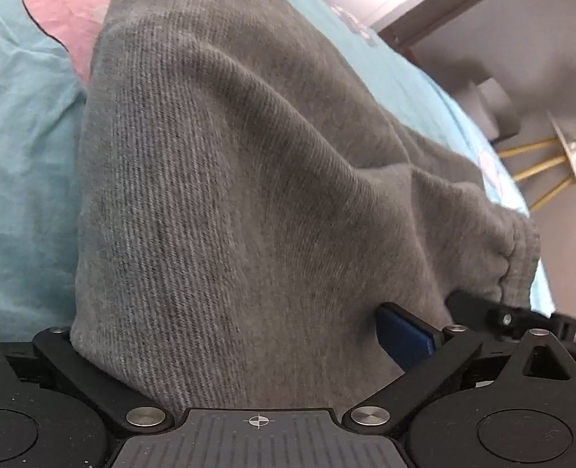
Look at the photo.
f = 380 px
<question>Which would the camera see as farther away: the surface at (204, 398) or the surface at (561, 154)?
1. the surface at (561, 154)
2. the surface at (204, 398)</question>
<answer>1.</answer>
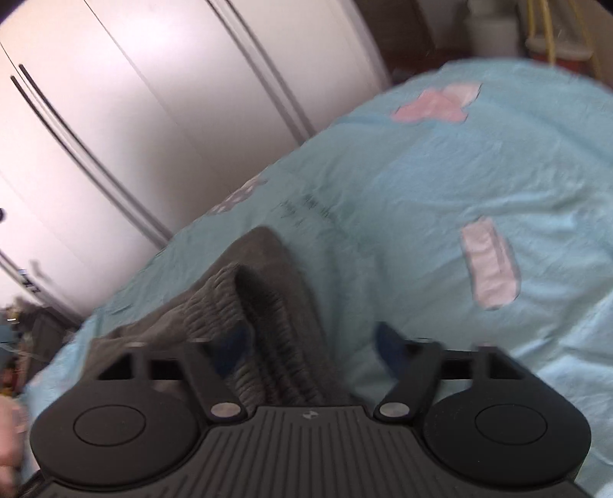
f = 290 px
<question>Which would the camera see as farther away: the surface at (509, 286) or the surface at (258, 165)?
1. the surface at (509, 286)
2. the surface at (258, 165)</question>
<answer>2.</answer>
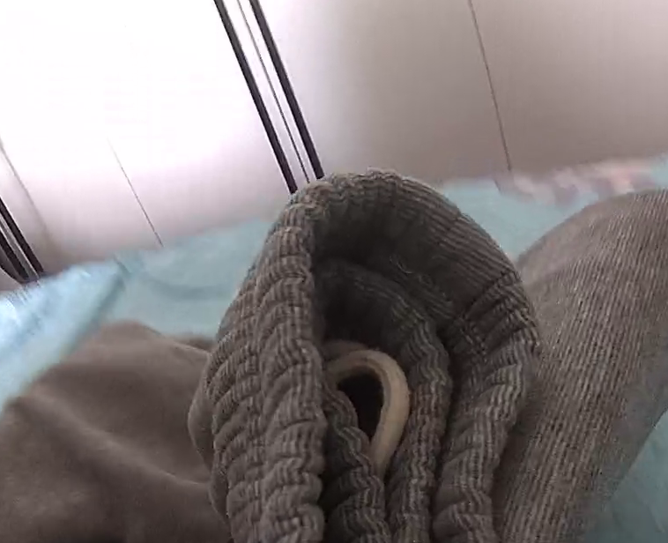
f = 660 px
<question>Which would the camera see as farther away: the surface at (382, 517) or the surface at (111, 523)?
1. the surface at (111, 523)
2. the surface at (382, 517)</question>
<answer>1.</answer>
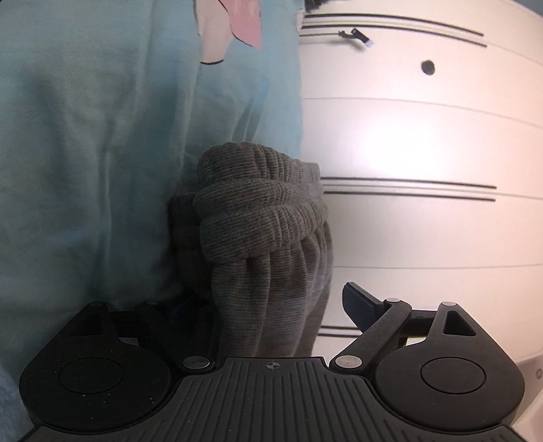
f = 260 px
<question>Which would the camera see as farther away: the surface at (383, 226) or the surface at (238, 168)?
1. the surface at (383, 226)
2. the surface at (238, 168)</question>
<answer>1.</answer>
